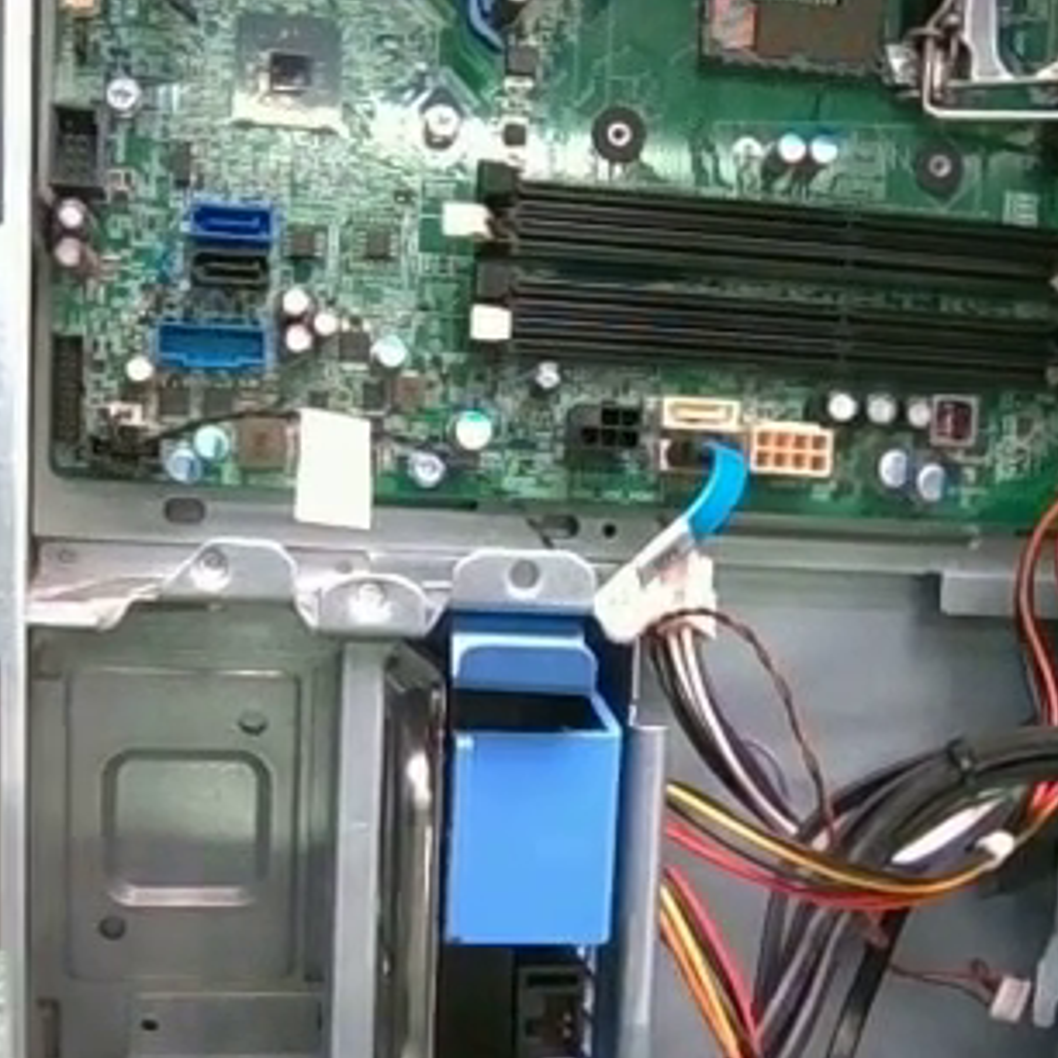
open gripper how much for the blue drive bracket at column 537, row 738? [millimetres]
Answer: 21 millimetres.
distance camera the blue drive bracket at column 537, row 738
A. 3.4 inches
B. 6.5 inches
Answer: B.
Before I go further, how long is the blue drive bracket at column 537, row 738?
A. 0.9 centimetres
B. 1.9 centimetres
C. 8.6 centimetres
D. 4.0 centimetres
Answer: D.
